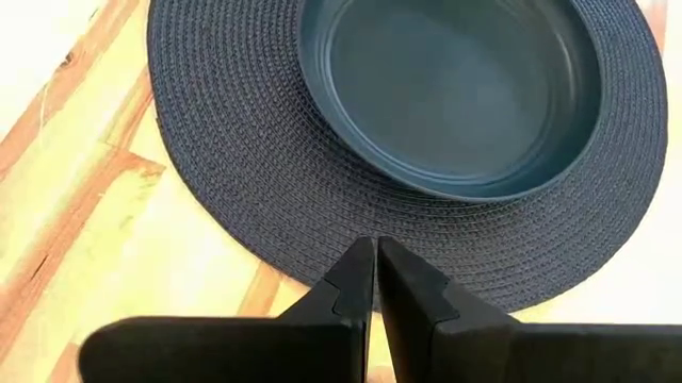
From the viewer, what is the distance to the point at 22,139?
0.192 metres

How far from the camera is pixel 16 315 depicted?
0.170 metres

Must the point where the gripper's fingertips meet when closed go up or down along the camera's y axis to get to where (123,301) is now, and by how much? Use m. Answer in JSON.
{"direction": "down", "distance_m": 0.036}

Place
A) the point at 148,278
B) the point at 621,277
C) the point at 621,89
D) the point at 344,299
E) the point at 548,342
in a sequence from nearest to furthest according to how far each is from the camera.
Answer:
the point at 548,342 → the point at 344,299 → the point at 148,278 → the point at 621,277 → the point at 621,89

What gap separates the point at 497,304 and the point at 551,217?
2.77 inches

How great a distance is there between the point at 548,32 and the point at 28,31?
34.2 centimetres

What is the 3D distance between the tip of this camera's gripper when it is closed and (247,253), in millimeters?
105

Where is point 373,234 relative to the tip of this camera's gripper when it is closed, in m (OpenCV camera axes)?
(0.007, 0.004, 0.095)

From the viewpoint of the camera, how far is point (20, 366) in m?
0.165

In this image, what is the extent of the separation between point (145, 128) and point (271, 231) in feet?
0.320

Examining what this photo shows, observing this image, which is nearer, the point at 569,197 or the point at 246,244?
the point at 246,244

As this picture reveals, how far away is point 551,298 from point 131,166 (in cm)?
26.2

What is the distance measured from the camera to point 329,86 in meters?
0.222

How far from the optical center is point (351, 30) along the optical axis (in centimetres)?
23.2

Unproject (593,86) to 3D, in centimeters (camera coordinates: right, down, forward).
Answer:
(16.5, -7.3, 22.6)

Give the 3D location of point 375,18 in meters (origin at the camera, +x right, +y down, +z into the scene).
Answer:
(0.022, -0.123, 0.237)

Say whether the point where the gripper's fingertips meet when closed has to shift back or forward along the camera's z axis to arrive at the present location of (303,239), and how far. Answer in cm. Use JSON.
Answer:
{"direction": "forward", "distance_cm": 8.8}

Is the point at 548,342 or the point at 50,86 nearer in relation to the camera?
the point at 548,342

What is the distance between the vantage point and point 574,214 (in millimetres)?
227

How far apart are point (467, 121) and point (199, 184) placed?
0.176 m

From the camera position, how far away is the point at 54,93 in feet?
0.662

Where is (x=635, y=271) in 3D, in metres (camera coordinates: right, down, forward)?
(0.190, 0.049, 0.222)

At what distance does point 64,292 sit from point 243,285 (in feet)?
0.295

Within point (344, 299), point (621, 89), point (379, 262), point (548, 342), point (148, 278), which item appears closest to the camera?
point (548, 342)

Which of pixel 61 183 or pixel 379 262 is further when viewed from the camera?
pixel 61 183

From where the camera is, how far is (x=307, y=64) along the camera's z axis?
7.93 inches

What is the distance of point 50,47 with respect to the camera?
0.684ft
